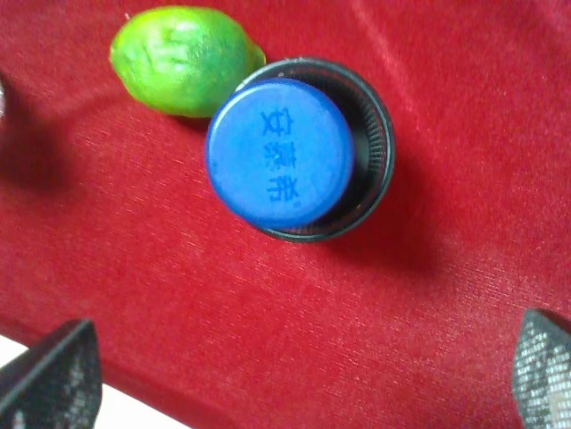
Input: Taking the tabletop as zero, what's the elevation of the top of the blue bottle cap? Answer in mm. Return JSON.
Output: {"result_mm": 187}
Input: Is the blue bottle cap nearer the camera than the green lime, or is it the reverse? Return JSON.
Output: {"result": "blue bottle cap"}
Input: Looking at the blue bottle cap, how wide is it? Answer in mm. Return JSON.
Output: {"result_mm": 49}
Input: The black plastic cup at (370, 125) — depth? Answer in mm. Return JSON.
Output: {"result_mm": 276}
